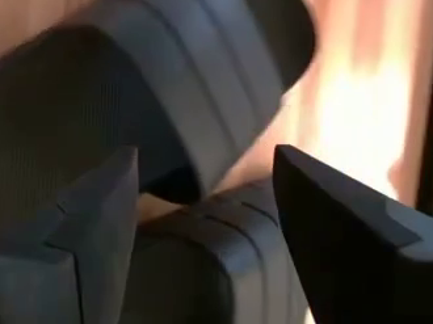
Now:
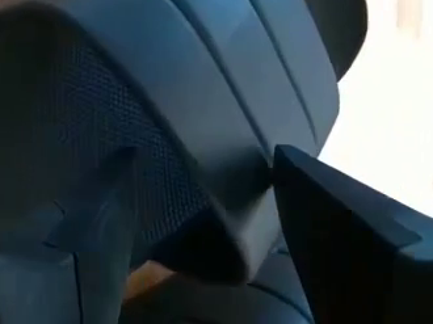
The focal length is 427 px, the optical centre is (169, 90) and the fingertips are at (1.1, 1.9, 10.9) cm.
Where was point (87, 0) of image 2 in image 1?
[120, 28]
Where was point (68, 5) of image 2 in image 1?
[109, 30]
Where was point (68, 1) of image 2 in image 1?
[109, 28]
